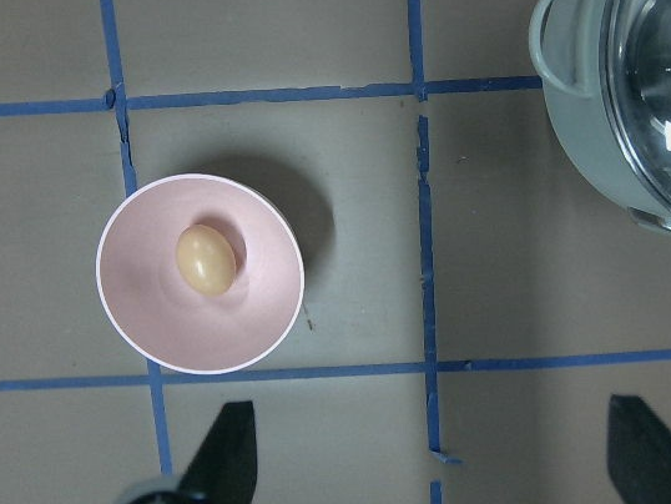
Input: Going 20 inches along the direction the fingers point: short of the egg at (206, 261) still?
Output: nope
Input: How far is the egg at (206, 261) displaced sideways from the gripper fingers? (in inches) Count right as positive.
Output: -5.9
